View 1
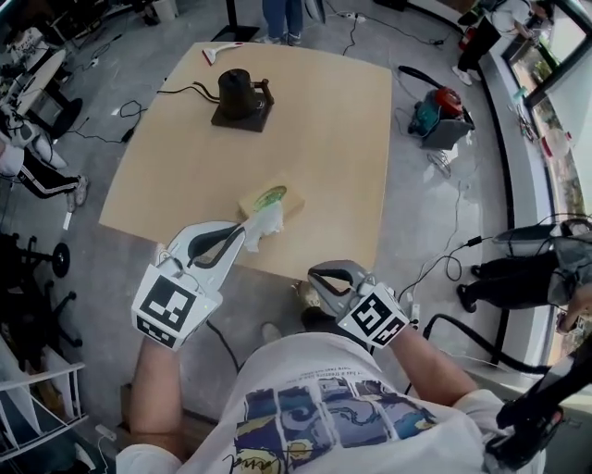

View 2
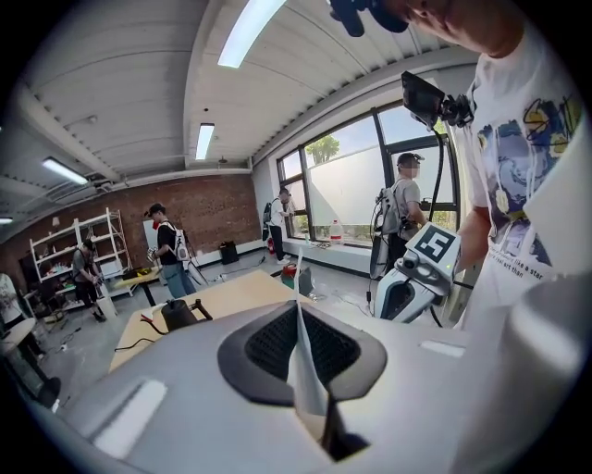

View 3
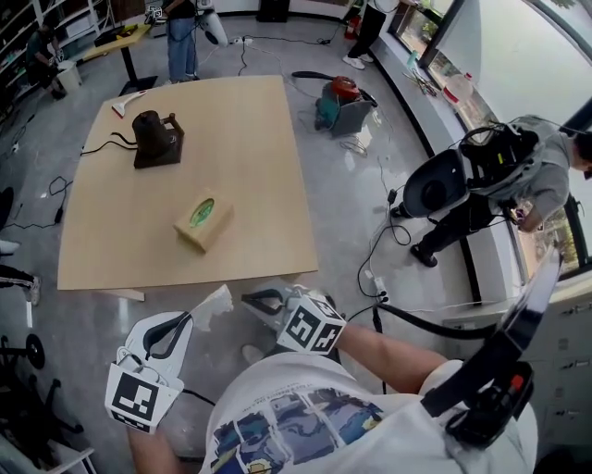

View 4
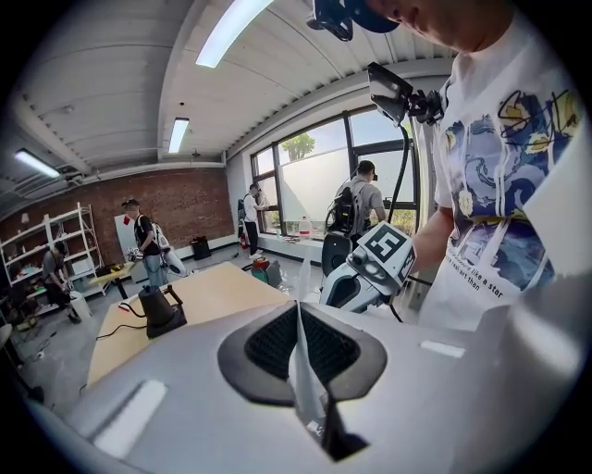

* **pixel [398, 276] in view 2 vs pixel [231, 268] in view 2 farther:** pixel [231, 268] in view 2
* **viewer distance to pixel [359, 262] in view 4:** 0.23 metres
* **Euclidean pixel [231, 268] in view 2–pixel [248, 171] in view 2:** 2.84 metres
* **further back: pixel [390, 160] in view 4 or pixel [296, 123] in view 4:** pixel [296, 123] in view 4
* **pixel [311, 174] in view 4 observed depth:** 2.53 metres
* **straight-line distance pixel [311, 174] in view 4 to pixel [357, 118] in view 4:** 1.26 metres
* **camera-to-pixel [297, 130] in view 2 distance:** 2.31 metres
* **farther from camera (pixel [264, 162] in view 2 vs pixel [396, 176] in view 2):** pixel [264, 162] in view 2
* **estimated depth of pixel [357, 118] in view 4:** 1.70 metres
